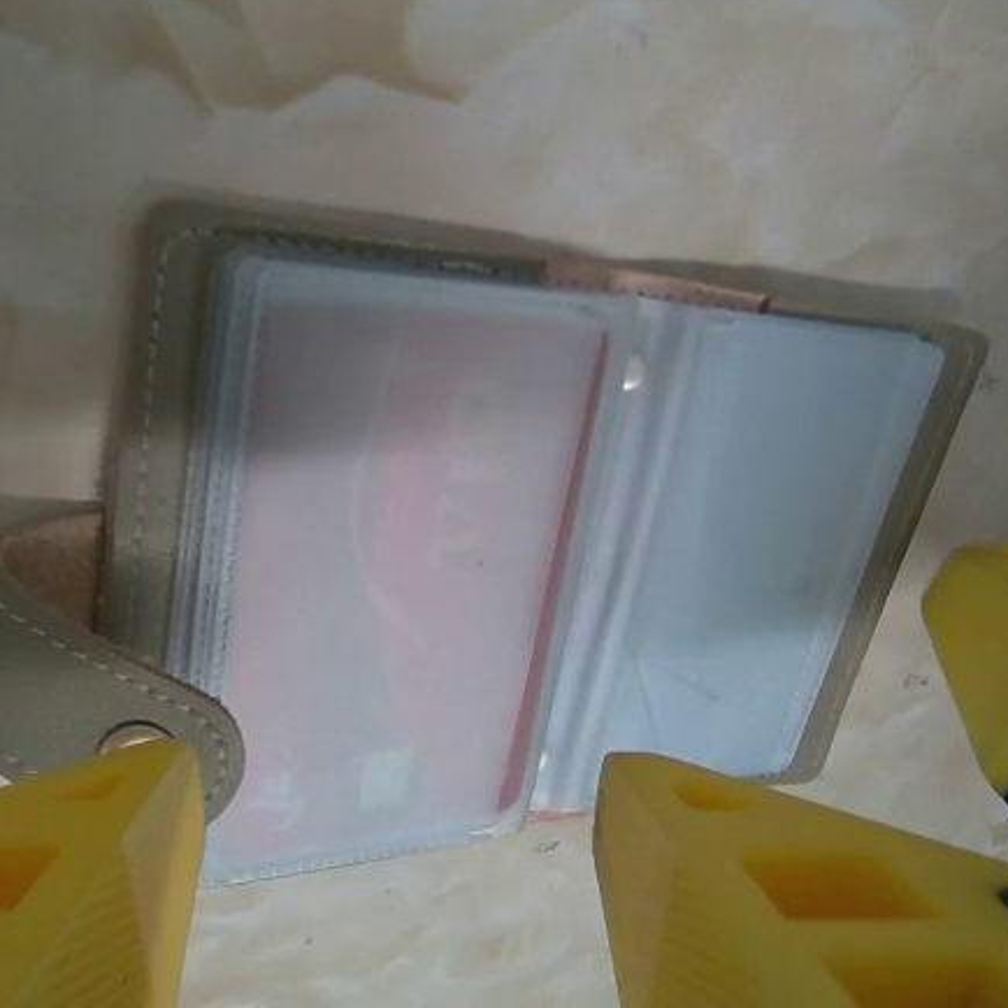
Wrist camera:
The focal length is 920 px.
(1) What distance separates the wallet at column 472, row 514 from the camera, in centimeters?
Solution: I'd say 14cm.
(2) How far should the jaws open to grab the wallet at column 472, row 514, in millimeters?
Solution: I'd put it at 102mm.
